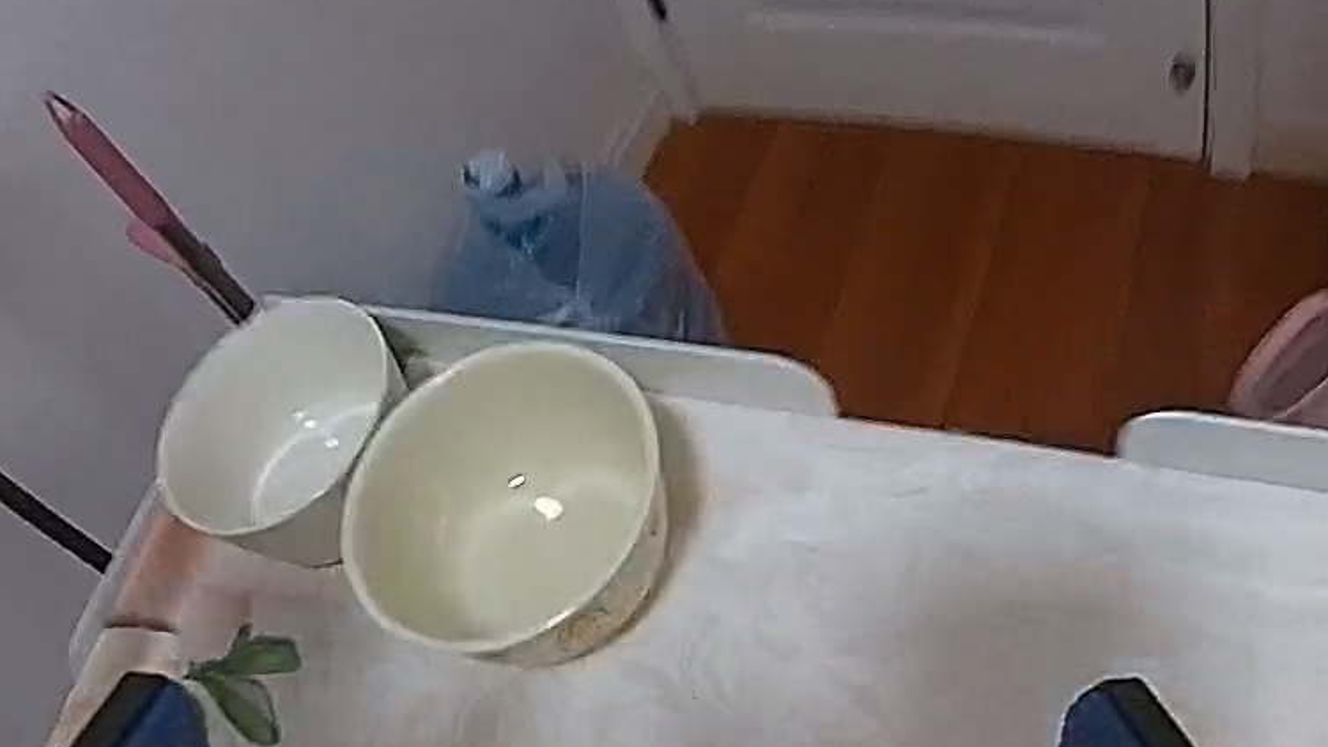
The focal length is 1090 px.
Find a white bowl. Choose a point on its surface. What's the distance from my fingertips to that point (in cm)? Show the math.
Where the fingertips would meet: pixel (622, 690), depth ≈ 12.9 cm
White bowl: pixel (509, 523), depth ≈ 40.1 cm
Ahead = object depth - fingertip depth = 40.1 - 12.9 = 27.2 cm
Right of the fingertips ≈ -4.0 cm
Down from the fingertips ≈ 1.3 cm
Total distance = sqrt(ahead^2 + right^2 + down^2) = sqrt(27.2^2 + (-4.0)^2 + 1.3^2) = 27.5 cm
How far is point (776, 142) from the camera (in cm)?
150.9
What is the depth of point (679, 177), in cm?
153.1
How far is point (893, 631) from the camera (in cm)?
32.5
